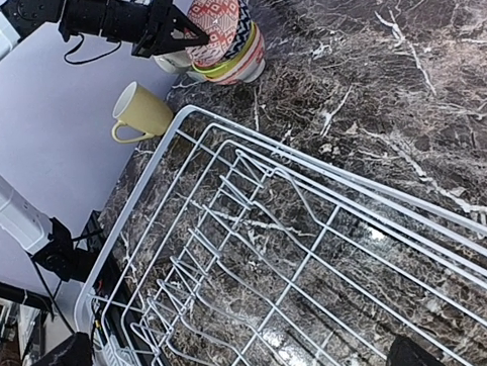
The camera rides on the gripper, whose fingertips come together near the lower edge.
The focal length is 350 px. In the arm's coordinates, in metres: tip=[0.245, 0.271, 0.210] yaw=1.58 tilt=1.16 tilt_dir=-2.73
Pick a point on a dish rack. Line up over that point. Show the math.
Dish rack: pixel (276, 269)
Going straight down, the gripper lands at: (416, 356)
Error right in the image ≈ -0.130 m
Error up in the image ≈ 0.106 m
Image right, in the arm's axes = (cos(yaw), sin(yaw)) = (cos(1.58), sin(1.58)) = (-0.009, 1.000)
Image up, in the arm's axes = (-sin(yaw), cos(yaw)) = (-1.000, -0.009)
Move = error right × image right + error up × image up = -0.130 × (-0.009, 1.000) + 0.106 × (-1.000, -0.009) = (-0.105, -0.131) m
Target = tip + move = (0.245, 0.271) + (-0.105, -0.131) = (0.140, 0.140) m
Length of the move = √((-0.105)² + (-0.131)²) = 0.168 m
Already lined up (within 0.02 m)? 0.168 ≥ 0.02, so no
